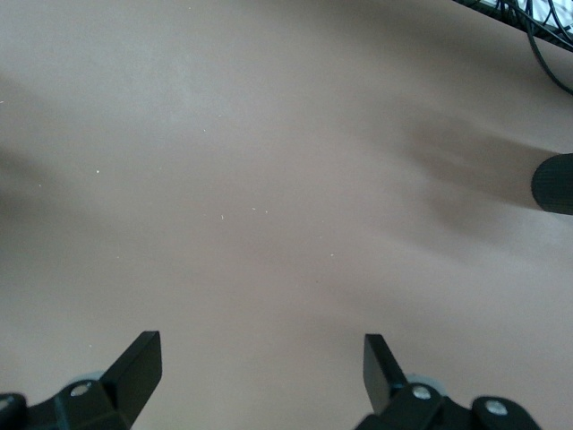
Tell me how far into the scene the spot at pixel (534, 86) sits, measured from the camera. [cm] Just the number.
54.3
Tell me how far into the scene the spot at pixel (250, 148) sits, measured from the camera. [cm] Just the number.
56.3
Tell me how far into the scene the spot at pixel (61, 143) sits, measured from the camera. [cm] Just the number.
56.9
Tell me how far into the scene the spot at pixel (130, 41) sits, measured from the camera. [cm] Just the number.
54.8
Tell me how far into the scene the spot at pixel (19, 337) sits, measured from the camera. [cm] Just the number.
60.8
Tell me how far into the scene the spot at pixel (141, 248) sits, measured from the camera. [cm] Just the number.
58.6
